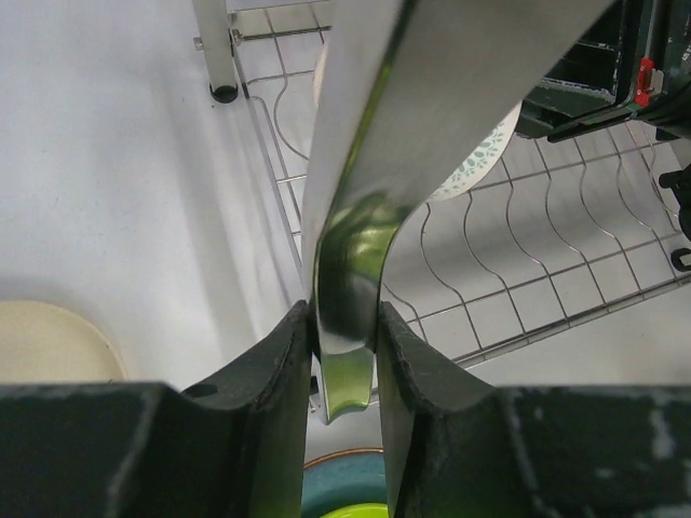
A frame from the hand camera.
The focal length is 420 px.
how far away is the spot at column 378, row 239 from the camera in this shot
4.1 inches.
how far away is the spot at column 93, row 164 from the camera in this shot
13.0 inches.
how far away is the spot at column 507, row 285 from the camera in this shot
14.7 inches.
how far away is the spot at column 439, row 285 from the camera in this shot
14.2 inches.
how far away is the spot at column 200, row 375 from the camera in this shot
12.2 inches.
how far away is the spot at column 427, row 364 from the camera in this shot
3.5 inches.
